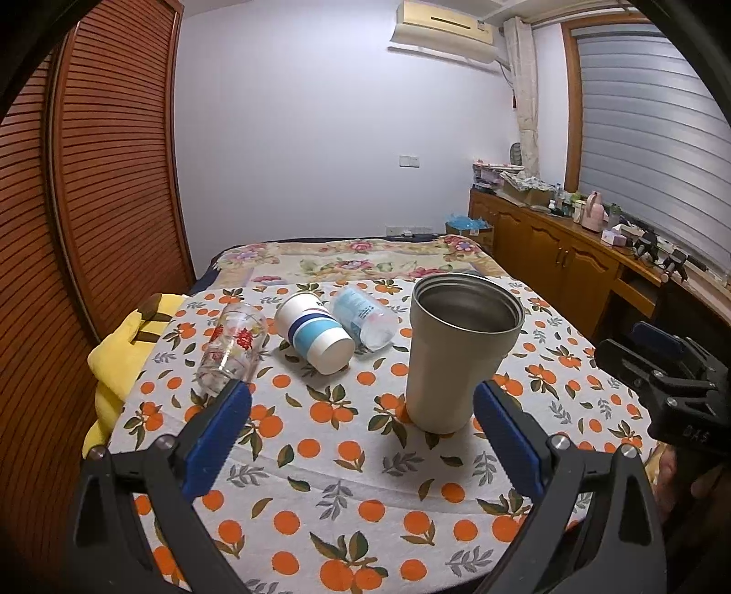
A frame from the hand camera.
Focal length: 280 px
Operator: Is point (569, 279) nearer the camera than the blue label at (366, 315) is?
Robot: No
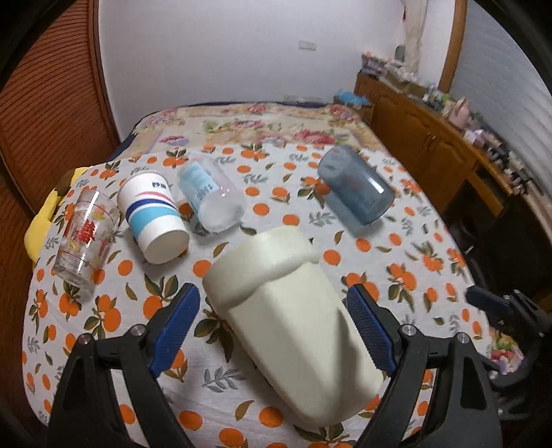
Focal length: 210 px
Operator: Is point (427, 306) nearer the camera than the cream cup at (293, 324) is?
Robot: No
